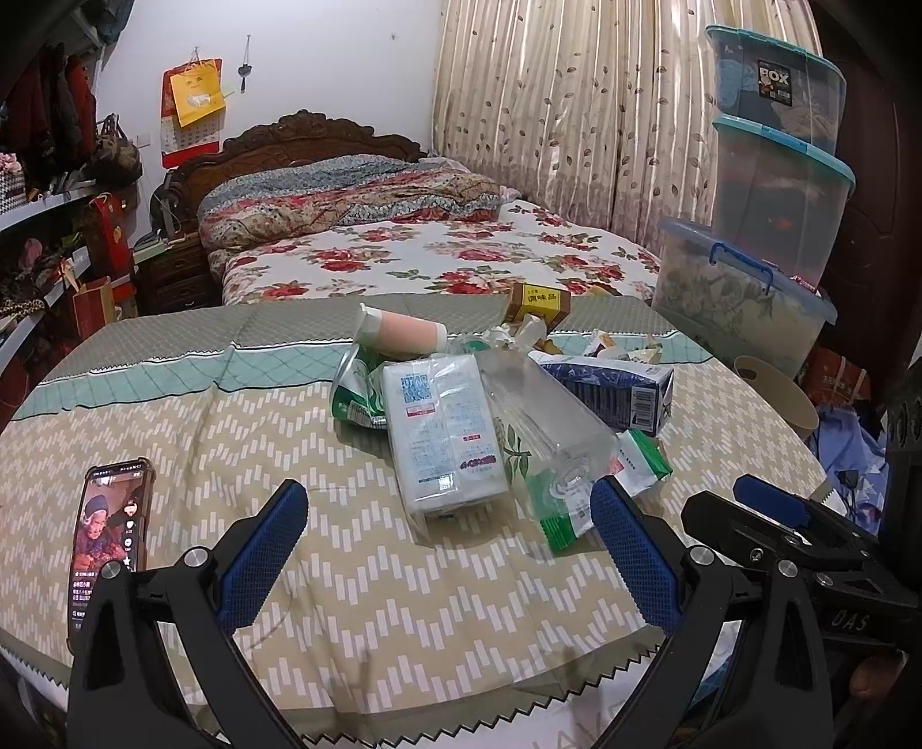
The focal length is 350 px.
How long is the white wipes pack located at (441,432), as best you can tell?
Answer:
9.3 cm
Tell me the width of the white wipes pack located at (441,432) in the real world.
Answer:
6.3 cm
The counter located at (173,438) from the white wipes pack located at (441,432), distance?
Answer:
23.5 cm
